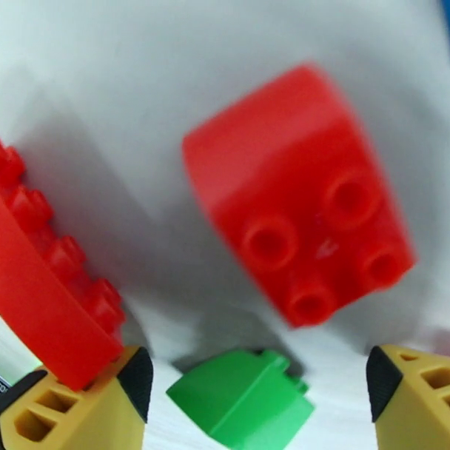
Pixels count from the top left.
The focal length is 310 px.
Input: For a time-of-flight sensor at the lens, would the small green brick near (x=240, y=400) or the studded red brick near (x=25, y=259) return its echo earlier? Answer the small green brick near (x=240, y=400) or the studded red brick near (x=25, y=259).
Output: The studded red brick
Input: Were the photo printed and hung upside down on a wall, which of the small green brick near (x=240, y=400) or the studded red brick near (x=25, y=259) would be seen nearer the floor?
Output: The studded red brick
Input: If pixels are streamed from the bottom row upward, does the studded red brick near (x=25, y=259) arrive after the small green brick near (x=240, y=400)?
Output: Yes
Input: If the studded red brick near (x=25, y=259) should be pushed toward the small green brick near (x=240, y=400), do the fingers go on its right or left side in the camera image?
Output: Left
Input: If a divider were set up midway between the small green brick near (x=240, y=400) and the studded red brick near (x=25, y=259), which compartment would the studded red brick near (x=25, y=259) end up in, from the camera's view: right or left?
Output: Left
